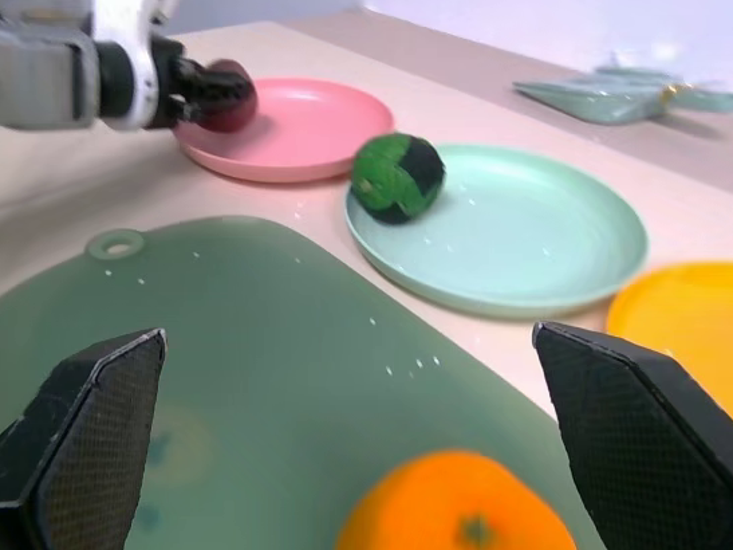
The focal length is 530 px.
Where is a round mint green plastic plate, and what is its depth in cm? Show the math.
Location: (524, 238)
Opposite edges: (346, 207), (645, 257)
Apparent size = √((645 - 346)² + (257 - 207)²) = 303 px
True size ≈ 18.4 cm
Distance = focal length · true size / apparent size = 530 · 18.4 / 303 = 32.2 cm
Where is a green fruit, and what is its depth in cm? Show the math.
Location: (398, 171)
Opposite edges: (354, 169), (443, 180)
Apparent size = √((443 - 354)² + (180 - 169)²) = 90 px
True size ≈ 6.2 cm
Distance = focal length · true size / apparent size = 530 · 6.2 / 90 = 36.5 cm
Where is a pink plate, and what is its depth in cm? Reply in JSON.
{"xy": [310, 128], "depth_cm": 48.3}
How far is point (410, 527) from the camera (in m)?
0.153
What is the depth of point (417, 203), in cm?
35.5
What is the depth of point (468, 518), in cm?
15.2
